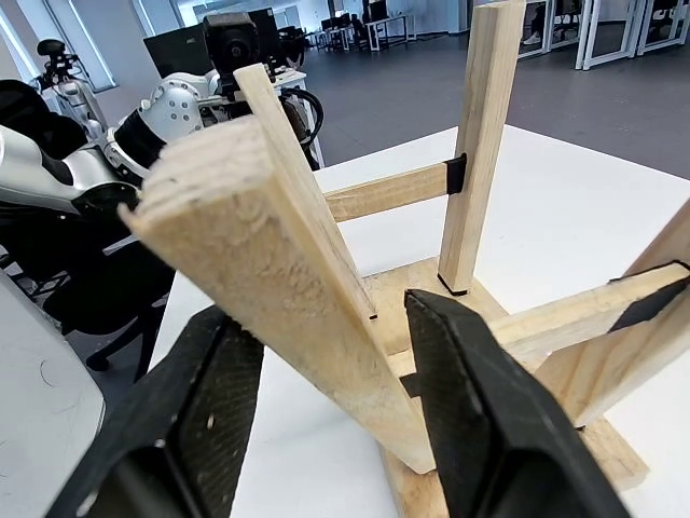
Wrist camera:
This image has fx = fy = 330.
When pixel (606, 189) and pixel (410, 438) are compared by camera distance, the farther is pixel (606, 189).
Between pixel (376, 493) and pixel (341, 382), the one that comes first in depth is pixel (341, 382).
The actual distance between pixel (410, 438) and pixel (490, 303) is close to 0.194 m.
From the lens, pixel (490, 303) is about 0.301 m away.
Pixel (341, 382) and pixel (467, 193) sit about 0.197 m from each other.
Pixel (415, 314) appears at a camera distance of 0.087 m.
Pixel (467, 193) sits 0.239 m from the camera.
